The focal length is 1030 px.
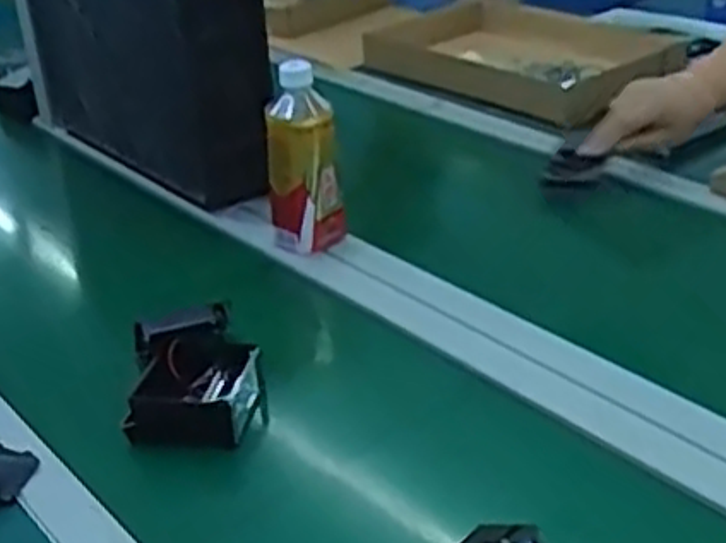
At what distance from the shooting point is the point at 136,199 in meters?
1.564

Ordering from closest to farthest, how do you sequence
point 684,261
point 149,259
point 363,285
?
1. point 363,285
2. point 684,261
3. point 149,259

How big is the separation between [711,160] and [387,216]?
0.885 m

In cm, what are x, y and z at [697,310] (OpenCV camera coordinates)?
(51.5, 6.1, 159.0)

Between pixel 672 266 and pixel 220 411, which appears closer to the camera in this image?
pixel 220 411

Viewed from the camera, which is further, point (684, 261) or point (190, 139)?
point (684, 261)

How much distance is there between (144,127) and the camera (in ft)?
3.891

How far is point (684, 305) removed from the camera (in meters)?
1.594

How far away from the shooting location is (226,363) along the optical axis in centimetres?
82.3

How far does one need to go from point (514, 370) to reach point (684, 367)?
0.924 metres

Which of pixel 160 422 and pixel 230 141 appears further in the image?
pixel 230 141

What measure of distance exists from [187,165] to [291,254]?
0.762 ft

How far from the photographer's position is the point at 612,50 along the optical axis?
6.318ft

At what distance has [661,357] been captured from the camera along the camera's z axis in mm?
1762

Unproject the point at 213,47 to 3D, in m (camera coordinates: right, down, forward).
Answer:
(-0.161, -0.240, 1.104)

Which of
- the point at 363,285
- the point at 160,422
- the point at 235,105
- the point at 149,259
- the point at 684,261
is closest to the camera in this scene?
the point at 160,422

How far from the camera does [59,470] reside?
28.79 inches

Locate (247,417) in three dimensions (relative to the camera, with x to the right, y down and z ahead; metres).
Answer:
(-0.091, 0.114, 0.799)

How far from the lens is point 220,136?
3.930 feet

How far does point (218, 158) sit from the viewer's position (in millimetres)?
1210

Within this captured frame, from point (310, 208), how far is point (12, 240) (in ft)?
3.039

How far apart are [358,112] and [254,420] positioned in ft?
3.158

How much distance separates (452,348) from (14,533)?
1.304ft
